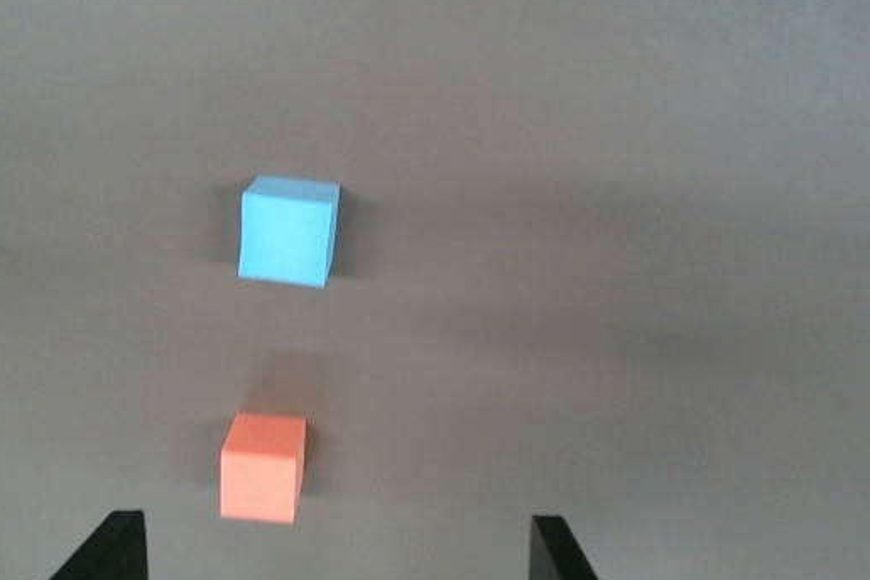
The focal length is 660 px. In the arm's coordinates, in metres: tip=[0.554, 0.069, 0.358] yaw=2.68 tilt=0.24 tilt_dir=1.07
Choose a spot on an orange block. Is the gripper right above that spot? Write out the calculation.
Orange block: at (266, 445)
Where the gripper would land: (372, 207)
Gap right in the picture ≈ -0.089 m
Gap up in the picture ≈ -0.187 m
Picture right, in the arm's axes = (cos(yaw), sin(yaw)) = (cos(2.68), sin(2.68)) = (-0.895, 0.445)
Picture up, in the arm's axes = (-sin(yaw), cos(yaw)) = (-0.445, -0.895)
Move = gap right × picture right + gap up × picture up = -0.089 × (-0.895, 0.445) + (-0.187) × (-0.445, -0.895) = (0.163, 0.128) m
New position = tip + move = (0.554, 0.069) + (0.163, 0.128) = (0.717, 0.197) m
Distance to move = √(0.163² + 0.128²) = 0.207 m
Lined up (within 0.02 m)? 0.207 ≥ 0.02, so no
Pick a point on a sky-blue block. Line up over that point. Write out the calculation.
Sky-blue block: at (288, 213)
Where the gripper would land: (372, 207)
Gap right in the picture ≈ -0.056 m
Gap up in the picture ≈ 0.009 m
Picture right, in the arm's axes = (cos(yaw), sin(yaw)) = (cos(2.68), sin(2.68)) = (-0.895, 0.445)
Picture up, in the arm's axes = (-sin(yaw), cos(yaw)) = (-0.445, -0.895)
Move = gap right × picture right + gap up × picture up = -0.056 × (-0.895, 0.445) + 0.009 × (-0.445, -0.895) = (0.046, -0.033) m
New position = tip + move = (0.554, 0.069) + (0.046, -0.033) = (0.600, 0.036) m
Distance to move = √(0.046² + (-0.033)²) = 0.057 m
Lined up before moving (within 0.02 m)? 0.057 ≥ 0.02, so no
